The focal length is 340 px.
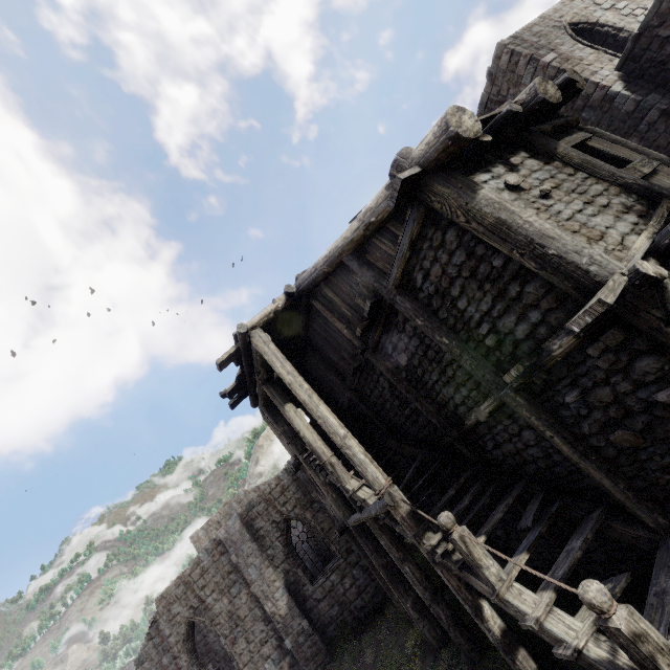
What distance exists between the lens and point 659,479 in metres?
4.55

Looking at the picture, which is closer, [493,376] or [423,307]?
[493,376]

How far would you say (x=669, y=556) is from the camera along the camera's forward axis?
14.6ft

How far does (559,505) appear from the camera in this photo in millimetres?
5766

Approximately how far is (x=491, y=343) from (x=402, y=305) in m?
1.88

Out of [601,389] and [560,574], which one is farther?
[560,574]

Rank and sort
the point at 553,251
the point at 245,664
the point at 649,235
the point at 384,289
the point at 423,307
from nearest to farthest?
the point at 553,251
the point at 649,235
the point at 423,307
the point at 384,289
the point at 245,664

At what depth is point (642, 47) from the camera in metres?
12.1

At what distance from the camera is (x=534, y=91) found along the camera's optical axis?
552 cm

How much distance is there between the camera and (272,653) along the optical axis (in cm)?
1540

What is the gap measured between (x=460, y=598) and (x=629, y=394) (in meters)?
4.83

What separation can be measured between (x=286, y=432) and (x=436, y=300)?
26.4 ft

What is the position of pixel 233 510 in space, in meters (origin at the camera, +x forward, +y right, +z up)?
(36.78, -11.09, -19.25)

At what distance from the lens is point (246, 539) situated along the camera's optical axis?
55.1ft

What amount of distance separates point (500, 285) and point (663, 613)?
14.7 feet

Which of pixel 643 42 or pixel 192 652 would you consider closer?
pixel 643 42

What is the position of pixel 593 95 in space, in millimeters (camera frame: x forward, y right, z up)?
(13109, 10098, 9361)

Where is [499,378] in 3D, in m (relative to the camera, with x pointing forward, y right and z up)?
(5.73, 2.82, -0.74)

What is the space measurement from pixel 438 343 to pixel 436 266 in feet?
5.01

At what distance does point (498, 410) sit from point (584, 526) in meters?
2.09

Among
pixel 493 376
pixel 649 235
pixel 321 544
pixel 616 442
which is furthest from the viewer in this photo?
pixel 321 544

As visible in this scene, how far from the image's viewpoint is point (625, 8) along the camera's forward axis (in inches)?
578

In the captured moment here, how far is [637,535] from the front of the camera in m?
5.04
